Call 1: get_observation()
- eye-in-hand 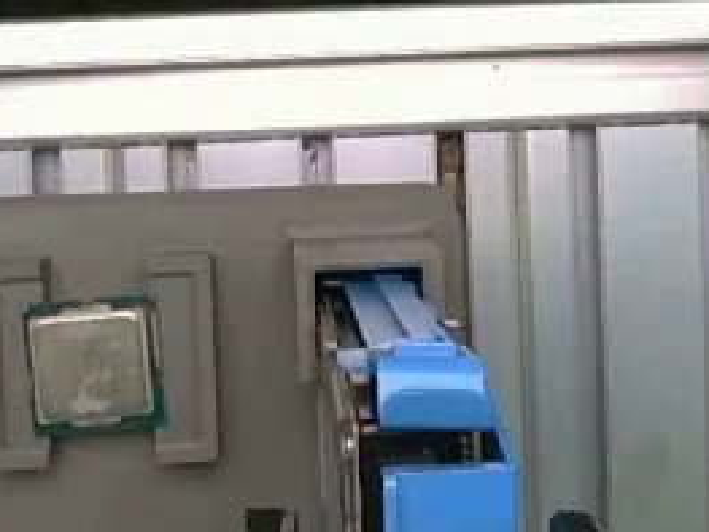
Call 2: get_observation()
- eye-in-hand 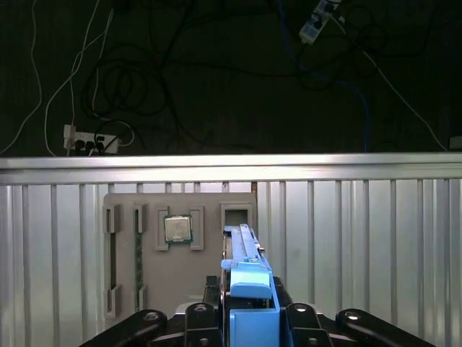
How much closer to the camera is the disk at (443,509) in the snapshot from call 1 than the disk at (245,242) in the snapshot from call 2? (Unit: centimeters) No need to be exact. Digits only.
3
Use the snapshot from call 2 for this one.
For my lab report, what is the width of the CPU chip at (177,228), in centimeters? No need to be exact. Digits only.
3
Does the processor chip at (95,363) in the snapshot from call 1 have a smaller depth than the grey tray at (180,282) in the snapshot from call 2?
Yep.
